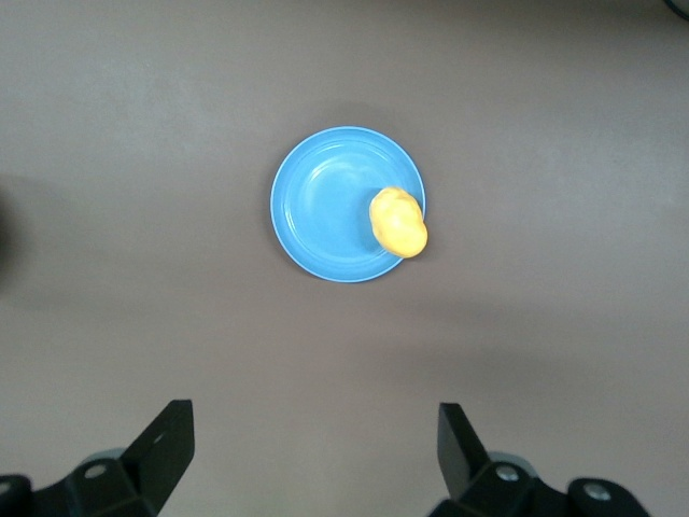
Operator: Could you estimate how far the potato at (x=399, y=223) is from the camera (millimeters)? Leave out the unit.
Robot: 503
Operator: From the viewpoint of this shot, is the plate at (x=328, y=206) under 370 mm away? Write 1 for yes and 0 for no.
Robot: 0
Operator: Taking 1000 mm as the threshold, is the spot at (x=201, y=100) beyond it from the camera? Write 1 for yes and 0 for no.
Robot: 0
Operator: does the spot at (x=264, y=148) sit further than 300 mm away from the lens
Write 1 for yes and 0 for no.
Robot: 1
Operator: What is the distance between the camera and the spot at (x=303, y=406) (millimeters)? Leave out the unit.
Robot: 600
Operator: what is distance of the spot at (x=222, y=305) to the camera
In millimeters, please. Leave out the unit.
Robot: 574
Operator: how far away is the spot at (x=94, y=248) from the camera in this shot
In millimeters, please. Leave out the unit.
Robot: 557
